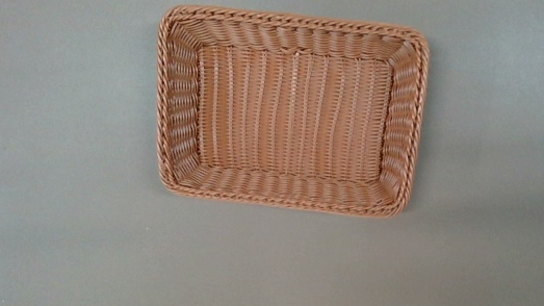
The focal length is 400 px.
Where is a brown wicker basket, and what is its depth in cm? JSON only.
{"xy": [292, 111], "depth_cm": 57.7}
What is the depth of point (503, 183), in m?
0.594
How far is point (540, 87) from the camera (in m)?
0.559
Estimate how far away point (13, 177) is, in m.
0.621
